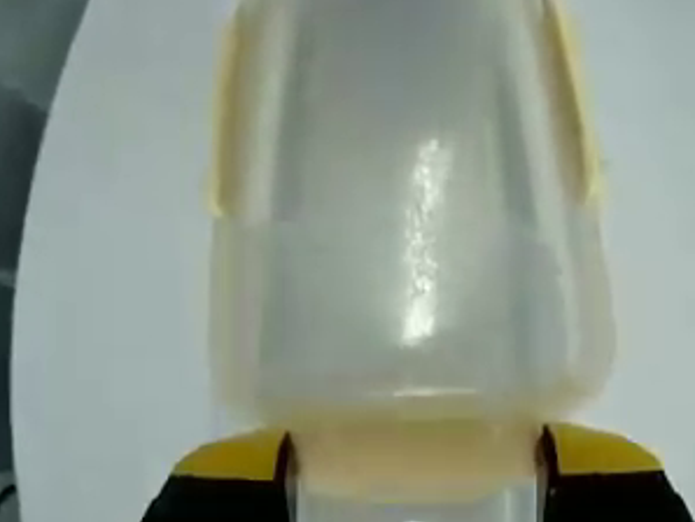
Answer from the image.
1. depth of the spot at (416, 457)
0.122m
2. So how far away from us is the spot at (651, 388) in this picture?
0.186m
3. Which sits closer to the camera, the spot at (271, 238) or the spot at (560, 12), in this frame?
The spot at (271, 238)
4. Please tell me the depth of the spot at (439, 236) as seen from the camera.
0.176m
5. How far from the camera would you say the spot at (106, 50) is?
0.262m
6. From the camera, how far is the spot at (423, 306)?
0.172m
